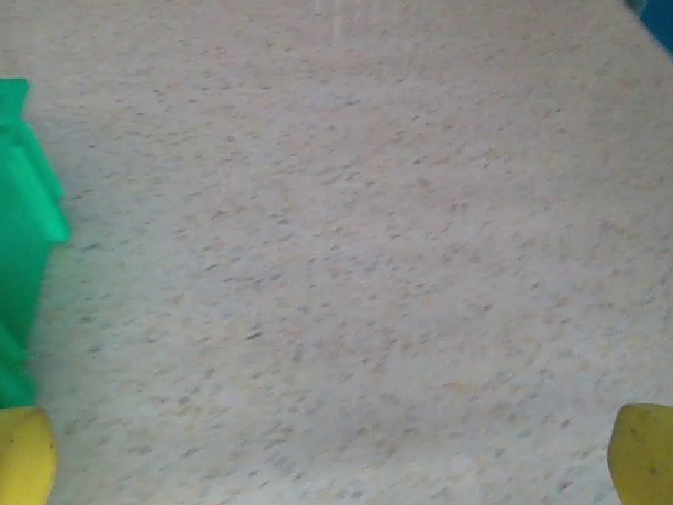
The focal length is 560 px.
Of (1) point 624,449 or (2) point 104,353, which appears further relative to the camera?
(2) point 104,353

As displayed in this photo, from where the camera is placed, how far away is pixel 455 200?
318mm

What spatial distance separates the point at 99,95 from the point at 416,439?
0.293 metres

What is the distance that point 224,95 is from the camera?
36.7cm

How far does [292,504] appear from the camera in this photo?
222 mm

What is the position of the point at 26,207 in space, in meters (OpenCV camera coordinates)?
(-0.142, -0.021, 0.252)

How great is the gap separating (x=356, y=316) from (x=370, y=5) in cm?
28.4

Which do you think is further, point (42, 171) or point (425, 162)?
point (425, 162)

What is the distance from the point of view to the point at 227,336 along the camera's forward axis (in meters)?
0.263

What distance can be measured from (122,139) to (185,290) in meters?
0.123

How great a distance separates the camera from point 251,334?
0.866ft

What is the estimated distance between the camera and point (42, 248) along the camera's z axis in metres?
0.274

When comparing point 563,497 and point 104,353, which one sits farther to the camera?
point 104,353

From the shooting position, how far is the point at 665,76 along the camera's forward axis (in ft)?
1.291

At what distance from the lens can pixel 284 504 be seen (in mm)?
221

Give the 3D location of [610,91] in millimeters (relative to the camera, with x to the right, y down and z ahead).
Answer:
(188, -111, 383)

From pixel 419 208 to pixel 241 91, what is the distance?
5.89 inches

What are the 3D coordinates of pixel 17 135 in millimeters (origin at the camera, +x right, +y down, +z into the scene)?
(-137, -50, 234)

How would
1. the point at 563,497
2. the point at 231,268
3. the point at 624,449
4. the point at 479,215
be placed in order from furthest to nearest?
the point at 479,215 > the point at 231,268 > the point at 563,497 > the point at 624,449

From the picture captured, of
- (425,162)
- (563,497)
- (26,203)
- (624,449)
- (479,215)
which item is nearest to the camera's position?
(624,449)

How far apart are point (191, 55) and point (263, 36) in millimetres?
55

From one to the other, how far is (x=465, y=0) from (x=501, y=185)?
0.206 m

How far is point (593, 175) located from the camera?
1.092ft
